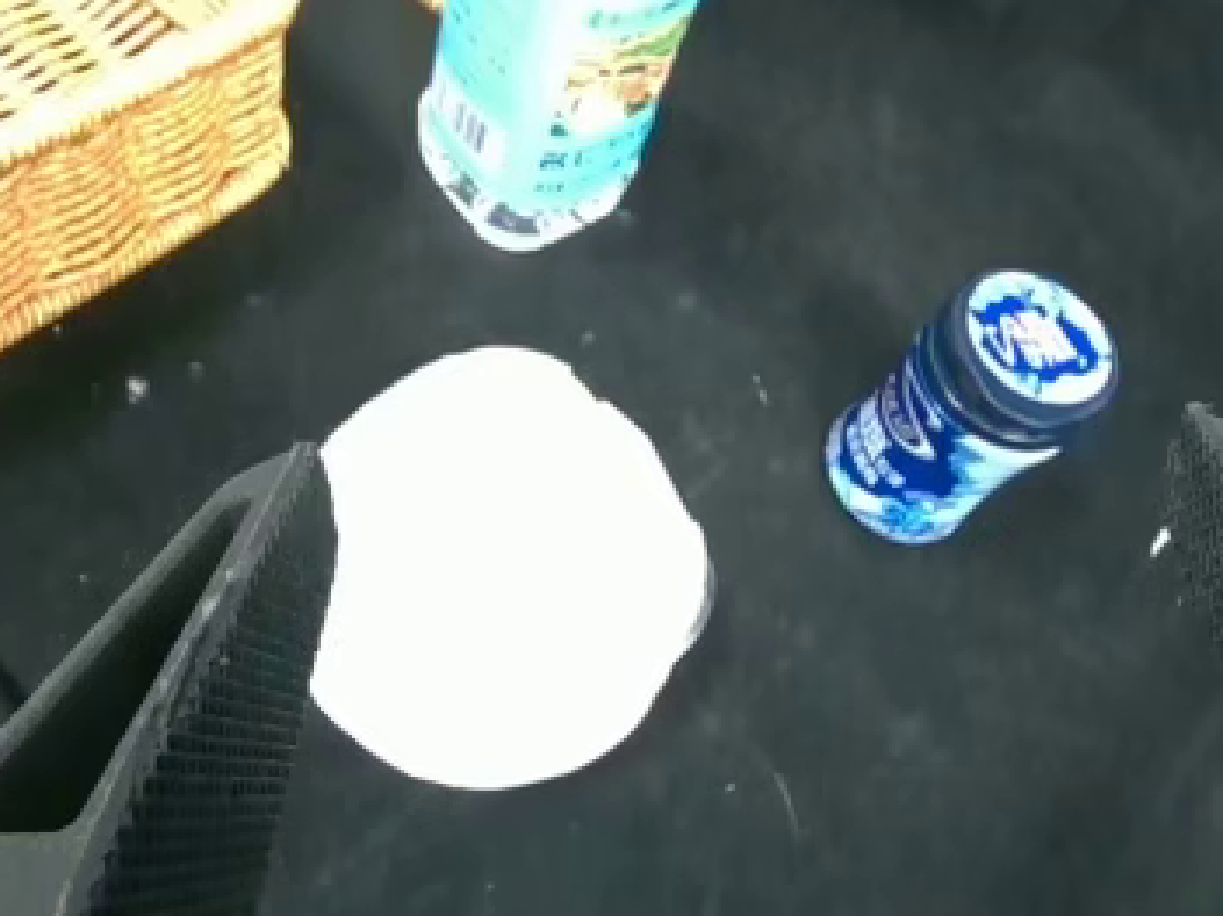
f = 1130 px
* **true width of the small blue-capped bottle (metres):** 0.043
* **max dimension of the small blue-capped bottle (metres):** 0.087
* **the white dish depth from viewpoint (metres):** 0.272
